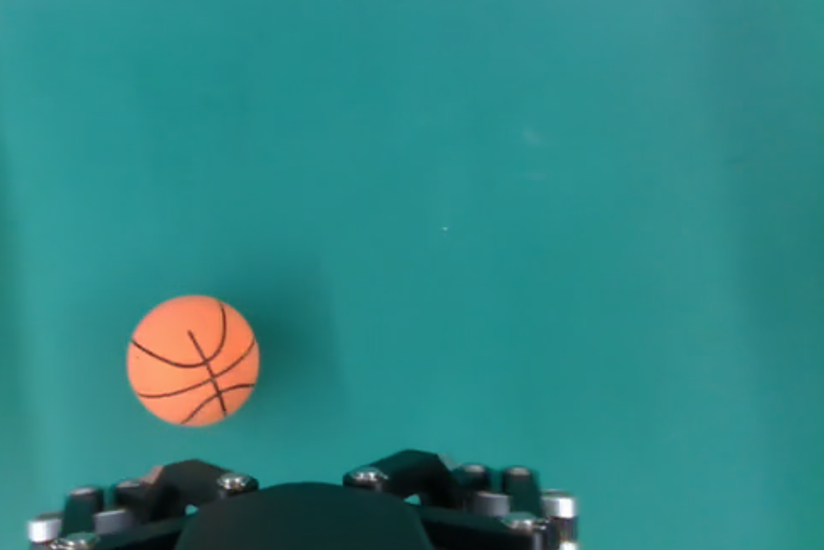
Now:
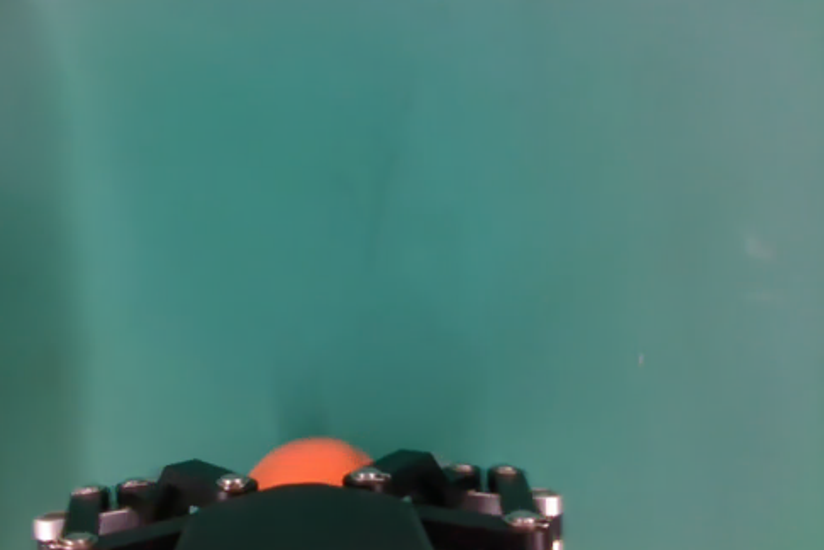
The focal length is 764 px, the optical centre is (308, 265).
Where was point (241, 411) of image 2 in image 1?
[138, 289]
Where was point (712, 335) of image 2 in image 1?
[498, 212]
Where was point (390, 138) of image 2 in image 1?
[247, 69]
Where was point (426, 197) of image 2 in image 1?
[276, 115]
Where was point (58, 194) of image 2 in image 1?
out of view
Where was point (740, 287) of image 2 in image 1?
[518, 175]
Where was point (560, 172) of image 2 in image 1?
[379, 91]
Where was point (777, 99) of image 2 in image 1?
[545, 26]
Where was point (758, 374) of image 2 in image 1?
[534, 241]
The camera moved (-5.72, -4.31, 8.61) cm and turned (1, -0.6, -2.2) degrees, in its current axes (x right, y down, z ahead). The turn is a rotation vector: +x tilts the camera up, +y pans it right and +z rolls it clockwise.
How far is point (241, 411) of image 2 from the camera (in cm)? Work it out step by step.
Same point in image 1: (138, 289)
Lens distortion: small
Corrected for the turn = (138, 289) rotated by (-1, 0.6, 2.2) degrees = (145, 296)
Parallax in y = 296 − 411 = -115 px
Pixels from centre = 296 − 265 = 31 px
Depth = (focal length × move down − pixels from centre × move ahead) ÷ parallax = (764 × (-4.31) − 31 × 8.61) ÷ (-115) = (-3292.84 − 266.91) ÷ (-115) = -3559.75 ÷ (-115) = 31.0 cm
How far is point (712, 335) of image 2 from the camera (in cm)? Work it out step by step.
Same point in image 1: (498, 212)
Lens distortion: small
Corrected for the turn = (498, 212) rotated by (-1, 0.6, 2.2) degrees = (508, 233)
Parallax in x = 508 − 712 = -204 px
Pixels from centre = 508 − 308 = 200 px
Depth = (focal length × move right − pixels from centre × move ahead) ÷ parallax = (764 × (-5.72) − 200 × 8.61) ÷ (-204) = (-4370.08 − 1722) ÷ (-204) = -6092.08 ÷ (-204) = 29.9 cm
